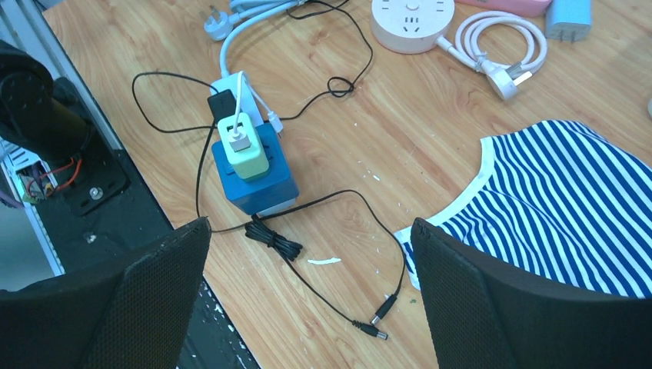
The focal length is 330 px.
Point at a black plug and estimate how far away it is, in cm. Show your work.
Location: (387, 304)
Endpoints: (371, 324), (395, 294)
Size in the image = √((395 − 371)² + (324 − 294)²) = 38 px
True size ≈ 3.7 cm
Depth = focal length × true size ÷ size in the image = 330 × 3.7 ÷ 38 = 32.1 cm
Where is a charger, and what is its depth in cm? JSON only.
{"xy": [569, 21], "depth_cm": 38.1}
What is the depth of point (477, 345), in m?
0.086
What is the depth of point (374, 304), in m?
0.325
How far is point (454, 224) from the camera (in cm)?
32.5
